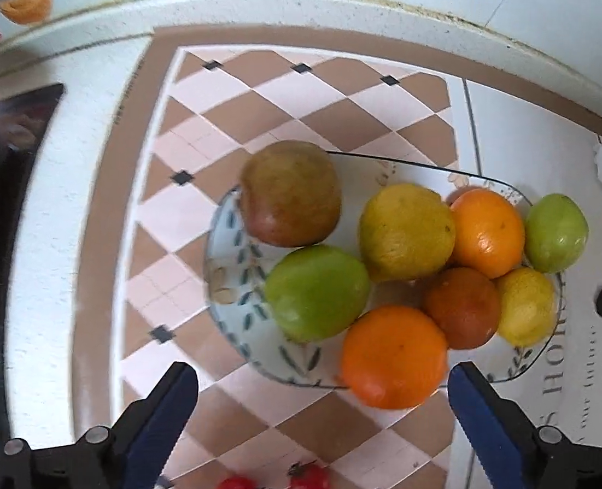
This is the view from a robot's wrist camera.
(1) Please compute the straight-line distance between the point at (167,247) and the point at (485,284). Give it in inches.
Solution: Looks like 8.7 inches.
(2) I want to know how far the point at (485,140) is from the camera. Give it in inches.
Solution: Its depth is about 10.8 inches.
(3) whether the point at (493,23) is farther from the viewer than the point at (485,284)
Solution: yep
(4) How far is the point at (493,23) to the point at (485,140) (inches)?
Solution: Just about 5.4 inches.
